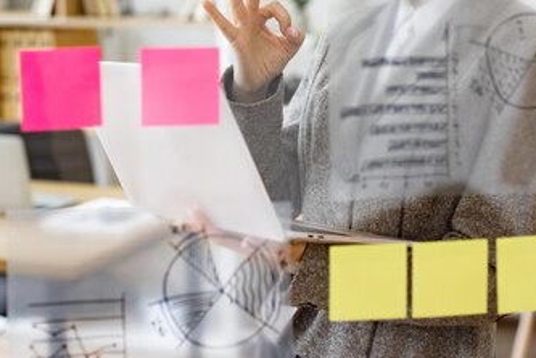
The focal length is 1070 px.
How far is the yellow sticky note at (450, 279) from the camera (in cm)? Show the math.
Endpoints: (449, 241), (449, 317)
Physical span ≈ 8.3 cm
Apparent span = 317 − 241 = 76 px
Depth = focal length × physical span / apparent span = 1070 × 8.3 / 76 = 116.9 cm
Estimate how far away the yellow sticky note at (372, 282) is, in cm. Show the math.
Endpoints: (328, 282), (407, 282)
Physical span ≈ 8.5 cm
Apparent span = 407 − 328 = 79 px
Depth = focal length × physical span / apparent span = 1070 × 8.5 / 79 = 115.1 cm
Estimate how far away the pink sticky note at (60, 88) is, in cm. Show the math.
Endpoints: (60, 47), (60, 131)
Physical span ≈ 9.0 cm
Apparent span = 131 − 47 = 84 px
Depth = focal length × physical span / apparent span = 1070 × 9.0 / 84 = 114.6 cm
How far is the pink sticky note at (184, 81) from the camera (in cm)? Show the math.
Endpoints: (141, 86), (219, 86)
Physical span ≈ 8.4 cm
Apparent span = 219 − 141 = 78 px
Depth = focal length × physical span / apparent span = 1070 × 8.4 / 78 = 115.2 cm
